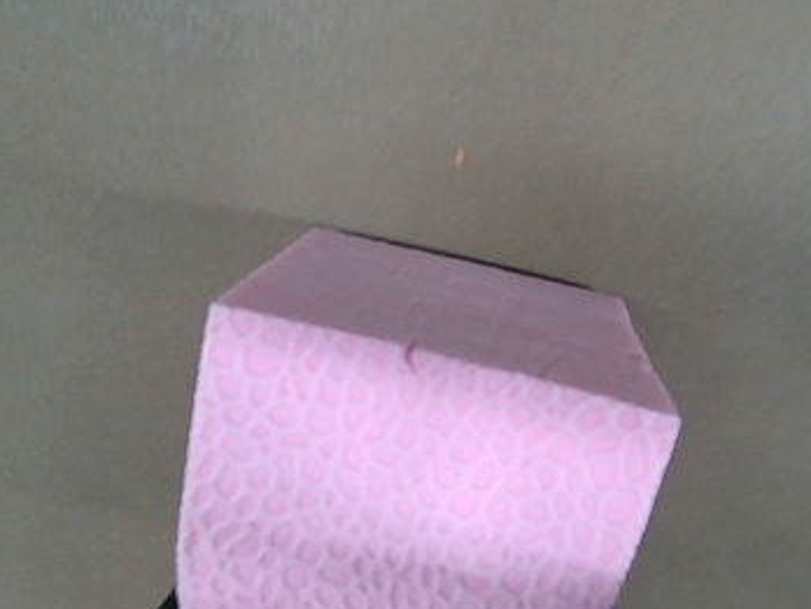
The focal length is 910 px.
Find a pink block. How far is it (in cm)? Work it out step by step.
Location: (432, 437)
Edges: (189, 452), (630, 562)
Size in pixels = √((630 - 189)² + (562 - 452)²) = 455 px
True size ≈ 6.2 cm
Distance from the camera = focal length × true size / size in pixels = 910 × 6.2 / 455 = 12.4 cm
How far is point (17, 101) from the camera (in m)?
0.182
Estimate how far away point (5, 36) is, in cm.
18.0
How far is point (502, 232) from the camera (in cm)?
18.0
